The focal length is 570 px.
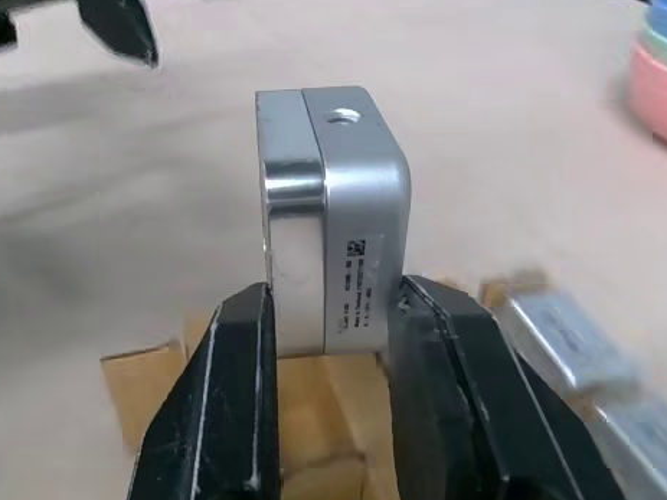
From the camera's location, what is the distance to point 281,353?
0.101 meters

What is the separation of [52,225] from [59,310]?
66 mm

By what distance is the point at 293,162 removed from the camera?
0.293ft

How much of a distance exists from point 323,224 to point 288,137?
0.018 meters

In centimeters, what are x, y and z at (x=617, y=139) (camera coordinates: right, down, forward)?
(19.0, -7.5, 40.2)

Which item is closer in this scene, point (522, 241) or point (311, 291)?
point (311, 291)

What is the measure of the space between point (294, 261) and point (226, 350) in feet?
0.080

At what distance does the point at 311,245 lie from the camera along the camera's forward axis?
90 mm

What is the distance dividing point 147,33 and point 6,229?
144 mm

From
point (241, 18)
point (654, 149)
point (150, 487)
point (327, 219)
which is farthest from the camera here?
point (241, 18)

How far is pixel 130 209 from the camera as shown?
0.302 metres

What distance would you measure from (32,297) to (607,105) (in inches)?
15.96

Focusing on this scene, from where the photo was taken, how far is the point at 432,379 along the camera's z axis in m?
0.069

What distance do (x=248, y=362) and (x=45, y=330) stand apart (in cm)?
20.1

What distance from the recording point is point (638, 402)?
0.180 meters

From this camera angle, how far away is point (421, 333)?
7.9 cm

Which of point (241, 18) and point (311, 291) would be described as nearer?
point (311, 291)

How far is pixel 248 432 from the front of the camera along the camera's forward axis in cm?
6.1

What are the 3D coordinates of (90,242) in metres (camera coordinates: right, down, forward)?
(-0.124, -0.004, 0.279)

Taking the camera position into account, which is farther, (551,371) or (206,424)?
(551,371)

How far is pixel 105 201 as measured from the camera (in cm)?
30.6

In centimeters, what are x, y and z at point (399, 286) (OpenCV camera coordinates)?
(1.1, 0.6, 9.7)

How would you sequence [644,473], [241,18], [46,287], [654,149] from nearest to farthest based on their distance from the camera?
[644,473], [46,287], [654,149], [241,18]
